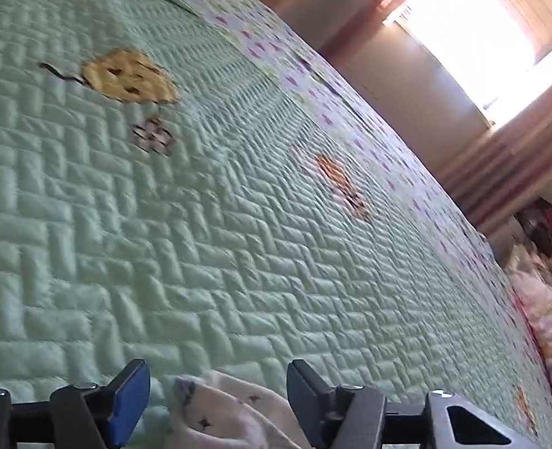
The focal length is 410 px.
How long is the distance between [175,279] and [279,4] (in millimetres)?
1976

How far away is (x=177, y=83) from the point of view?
0.36 m

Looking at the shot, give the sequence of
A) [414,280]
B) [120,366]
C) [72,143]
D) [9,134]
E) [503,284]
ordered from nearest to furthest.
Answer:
[120,366], [9,134], [72,143], [414,280], [503,284]

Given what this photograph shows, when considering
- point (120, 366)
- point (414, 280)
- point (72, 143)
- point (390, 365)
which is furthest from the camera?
point (414, 280)

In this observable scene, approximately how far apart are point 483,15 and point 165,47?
261.3 cm

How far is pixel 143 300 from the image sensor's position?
19.0cm

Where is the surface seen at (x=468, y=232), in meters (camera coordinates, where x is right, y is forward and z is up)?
(0.672, 1.332, -0.013)

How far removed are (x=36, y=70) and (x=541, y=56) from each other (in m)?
3.15

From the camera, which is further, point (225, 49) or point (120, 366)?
point (225, 49)

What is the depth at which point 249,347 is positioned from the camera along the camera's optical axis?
0.22m

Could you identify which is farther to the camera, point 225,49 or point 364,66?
point 364,66

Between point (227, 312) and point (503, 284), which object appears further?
point (503, 284)

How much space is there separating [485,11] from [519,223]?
1.40 metres

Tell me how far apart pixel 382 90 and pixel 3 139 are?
220.5cm

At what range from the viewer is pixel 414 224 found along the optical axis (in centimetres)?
72.2

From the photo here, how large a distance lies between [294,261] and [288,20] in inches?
74.54

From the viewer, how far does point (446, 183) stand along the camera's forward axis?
226.3 cm

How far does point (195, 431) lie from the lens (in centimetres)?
13.9

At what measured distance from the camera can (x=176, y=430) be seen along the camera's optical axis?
0.452ft

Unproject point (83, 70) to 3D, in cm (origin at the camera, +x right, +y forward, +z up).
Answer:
(-13.7, 26.7, 11.7)

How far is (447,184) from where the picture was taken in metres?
2.26

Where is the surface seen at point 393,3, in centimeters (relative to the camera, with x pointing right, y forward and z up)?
(63.0, 185.7, 114.0)

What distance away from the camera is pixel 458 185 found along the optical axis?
7.433 feet
